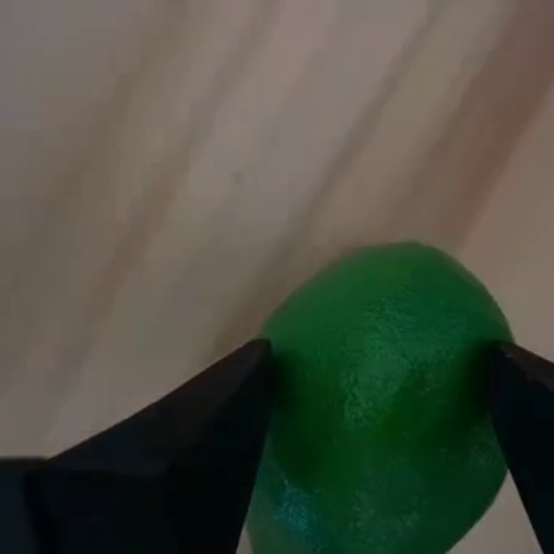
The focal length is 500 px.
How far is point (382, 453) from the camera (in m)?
0.099
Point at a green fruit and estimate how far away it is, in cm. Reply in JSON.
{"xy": [383, 471], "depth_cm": 9.9}
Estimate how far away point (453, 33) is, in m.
0.138
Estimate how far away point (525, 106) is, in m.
0.152
